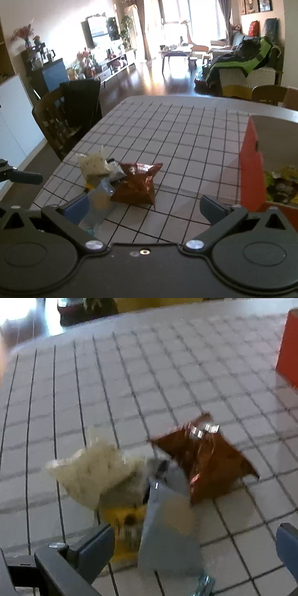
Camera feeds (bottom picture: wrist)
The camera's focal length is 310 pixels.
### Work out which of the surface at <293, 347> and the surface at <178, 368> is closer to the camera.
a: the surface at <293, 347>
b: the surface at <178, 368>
a

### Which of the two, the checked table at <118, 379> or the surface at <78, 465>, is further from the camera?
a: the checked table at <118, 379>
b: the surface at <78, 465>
a

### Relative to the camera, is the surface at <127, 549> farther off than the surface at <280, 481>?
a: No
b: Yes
a

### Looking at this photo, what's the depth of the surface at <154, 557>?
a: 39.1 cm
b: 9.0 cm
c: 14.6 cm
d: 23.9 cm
d

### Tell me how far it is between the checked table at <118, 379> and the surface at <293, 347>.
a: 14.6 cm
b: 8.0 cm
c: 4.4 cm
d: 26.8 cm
d

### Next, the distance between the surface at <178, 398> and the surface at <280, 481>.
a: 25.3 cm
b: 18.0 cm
b

